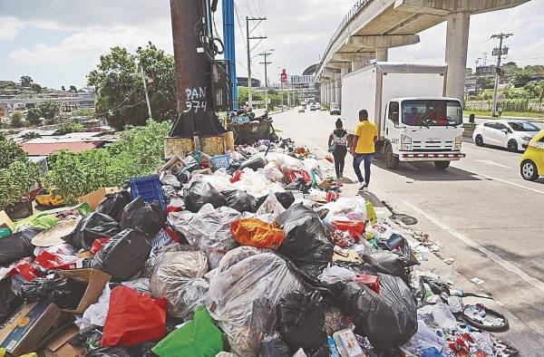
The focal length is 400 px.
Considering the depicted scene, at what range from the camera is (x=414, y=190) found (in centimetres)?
894

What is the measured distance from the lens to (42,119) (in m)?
57.2

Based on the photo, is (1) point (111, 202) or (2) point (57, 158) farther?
(2) point (57, 158)

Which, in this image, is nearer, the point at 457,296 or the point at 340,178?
the point at 457,296

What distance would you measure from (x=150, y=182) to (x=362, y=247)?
2.87m

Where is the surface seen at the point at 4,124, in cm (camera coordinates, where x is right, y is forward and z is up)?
(-3386, 4994, 682)

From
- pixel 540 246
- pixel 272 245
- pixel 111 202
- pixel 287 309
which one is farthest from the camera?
pixel 540 246

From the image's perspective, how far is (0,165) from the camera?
12453 millimetres

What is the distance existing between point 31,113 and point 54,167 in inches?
2426

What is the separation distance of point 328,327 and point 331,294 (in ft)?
0.80

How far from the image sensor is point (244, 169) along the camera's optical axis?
7.11 meters

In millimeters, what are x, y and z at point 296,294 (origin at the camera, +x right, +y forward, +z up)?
(171, 2818, -831)

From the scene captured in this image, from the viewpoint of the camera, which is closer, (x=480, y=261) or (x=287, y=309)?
(x=287, y=309)

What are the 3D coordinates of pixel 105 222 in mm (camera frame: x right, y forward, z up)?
(-1788, 4246, -473)

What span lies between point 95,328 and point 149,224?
1.33m

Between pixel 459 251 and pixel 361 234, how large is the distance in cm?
156

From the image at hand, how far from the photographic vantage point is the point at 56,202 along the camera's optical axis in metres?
9.29

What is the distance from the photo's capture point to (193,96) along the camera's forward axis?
28.5 feet

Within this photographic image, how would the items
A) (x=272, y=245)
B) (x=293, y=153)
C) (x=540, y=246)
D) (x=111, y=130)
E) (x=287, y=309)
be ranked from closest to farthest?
(x=287, y=309)
(x=272, y=245)
(x=540, y=246)
(x=293, y=153)
(x=111, y=130)

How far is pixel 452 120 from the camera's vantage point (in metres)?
10.8

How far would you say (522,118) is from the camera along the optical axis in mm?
35781

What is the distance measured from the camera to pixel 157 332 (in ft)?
9.59

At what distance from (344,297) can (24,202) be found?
8.56 m
